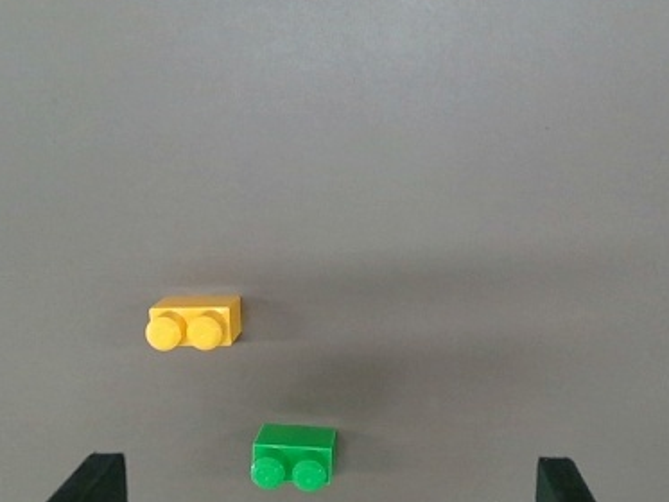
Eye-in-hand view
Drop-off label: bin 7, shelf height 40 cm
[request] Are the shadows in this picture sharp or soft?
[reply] The shadows are soft and blurry-edged.
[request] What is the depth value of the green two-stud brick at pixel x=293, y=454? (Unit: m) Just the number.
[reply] 0.552
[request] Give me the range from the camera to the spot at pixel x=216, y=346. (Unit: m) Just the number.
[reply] 0.586
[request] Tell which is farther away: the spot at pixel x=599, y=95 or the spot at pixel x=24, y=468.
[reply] spot at pixel x=24, y=468
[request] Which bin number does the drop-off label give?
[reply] Bin 7
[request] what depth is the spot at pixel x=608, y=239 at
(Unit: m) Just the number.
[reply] 0.541
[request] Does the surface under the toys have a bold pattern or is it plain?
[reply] It is a plain grey surface with no bold pattern.
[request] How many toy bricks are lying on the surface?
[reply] Two
